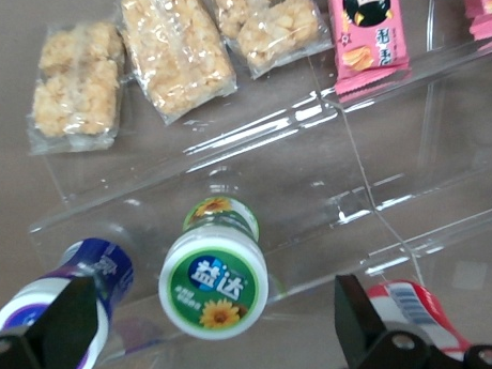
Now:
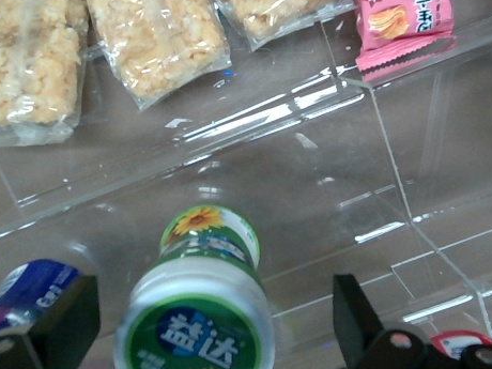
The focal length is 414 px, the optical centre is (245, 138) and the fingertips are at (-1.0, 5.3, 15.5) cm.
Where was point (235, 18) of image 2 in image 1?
[241, 54]
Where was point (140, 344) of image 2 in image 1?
[177, 282]
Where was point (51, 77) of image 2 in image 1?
[98, 99]
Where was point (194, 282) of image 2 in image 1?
[213, 240]
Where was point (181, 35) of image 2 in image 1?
[198, 67]
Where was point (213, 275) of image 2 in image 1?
[226, 236]
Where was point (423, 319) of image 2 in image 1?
[377, 272]
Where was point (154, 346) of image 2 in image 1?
[187, 283]
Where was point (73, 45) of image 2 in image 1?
[114, 73]
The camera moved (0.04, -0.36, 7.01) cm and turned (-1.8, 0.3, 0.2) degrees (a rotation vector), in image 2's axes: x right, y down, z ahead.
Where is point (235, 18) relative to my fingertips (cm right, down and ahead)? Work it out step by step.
Same point in image 1: (241, 54)
Lens distortion: small
Without the rotation = (241, 54) rotated by (1.8, -0.3, -0.2) degrees = (238, 40)
Shift in y = 40 − 18 = 22 px
Pixels from centre = 40 − 138 = -98 px
Depth = (focal length × move down − pixels from centre × move ahead) ÷ shift = (414 × (-0.36) − (-98) × 7.01) ÷ 22 = (-149.04 − (-686.98)) ÷ 22 = 537.94 ÷ 22 = 24.5 cm
Right of the camera = (x − centre x) × depth ÷ focal length = (235 − 245) × 24.5 ÷ 414 = -0.6 cm
Down from the camera = (y − centre y) × depth ÷ focal length = (18 − 138) × 24.5 ÷ 414 = -7.1 cm
From the fingertips = (right, down, depth) − fingertips = (-0.6, -7.1, 24.5) − (-1.0, 5.3, 15.5) = (0.4, -12.4, 9.0) cm
Would the fingertips close on that exact spot? no
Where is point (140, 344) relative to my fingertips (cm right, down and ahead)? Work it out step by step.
Same point in image 1: (177, 282)
Lens distortion: small
Without the rotation = (177, 282) rotated by (1.8, -0.3, -0.2) degrees = (176, 268)
Shift in y = 268 − 344 = -76 px
Pixels from centre = 268 − 138 = 130 px
Depth = (focal length × move down − pixels from centre × move ahead) ÷ shift = (414 × (-0.36) − 130 × 7.01) ÷ (-76) = (-149.04 − 911.3) ÷ (-76) = -1060.34 ÷ (-76) = 14.0 cm
Right of the camera = (x − centre x) × depth ÷ focal length = (140 − 245) × 14.0 ÷ 414 = -3.6 cm
Down from the camera = (y − centre y) × depth ÷ focal length = (344 − 138) × 14.0 ÷ 414 = 7.0 cm
From the fingertips = (right, down, depth) − fingertips = (-3.6, 7.0, 14.0) − (-1.0, 5.3, 15.5) = (-2.6, 1.7, -1.5) cm
Would the fingertips close on that exact spot? maybe
